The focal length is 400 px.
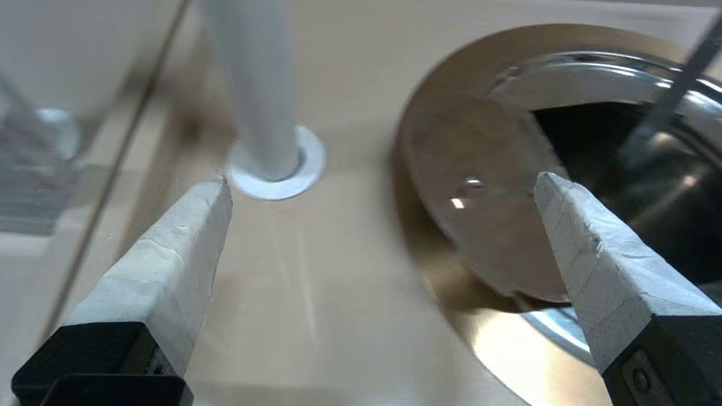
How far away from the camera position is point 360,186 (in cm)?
24.8

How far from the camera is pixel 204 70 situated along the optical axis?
28.6cm

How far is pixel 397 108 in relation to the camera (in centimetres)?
28.5

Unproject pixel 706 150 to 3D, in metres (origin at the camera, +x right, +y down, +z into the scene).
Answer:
(0.224, -0.034, 0.265)

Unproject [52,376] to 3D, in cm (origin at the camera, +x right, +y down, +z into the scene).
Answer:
(-5.0, 2.8, 6.3)

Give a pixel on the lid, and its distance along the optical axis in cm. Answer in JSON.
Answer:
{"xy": [477, 229], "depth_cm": 22.8}

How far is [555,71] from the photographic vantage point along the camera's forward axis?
310 millimetres

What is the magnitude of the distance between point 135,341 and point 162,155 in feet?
0.62

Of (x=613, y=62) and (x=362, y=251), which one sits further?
(x=613, y=62)

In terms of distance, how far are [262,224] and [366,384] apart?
0.340ft

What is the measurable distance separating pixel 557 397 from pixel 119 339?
7.62 inches

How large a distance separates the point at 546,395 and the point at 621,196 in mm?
137

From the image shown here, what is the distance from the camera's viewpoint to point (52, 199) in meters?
0.20

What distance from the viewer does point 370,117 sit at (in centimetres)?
27.9

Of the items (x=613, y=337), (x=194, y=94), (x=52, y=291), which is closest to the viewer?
(x=613, y=337)

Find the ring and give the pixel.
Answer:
[527,365]

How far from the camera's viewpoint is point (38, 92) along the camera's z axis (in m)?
0.28

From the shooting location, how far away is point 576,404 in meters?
0.19

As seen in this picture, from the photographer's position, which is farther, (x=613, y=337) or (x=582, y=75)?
(x=582, y=75)
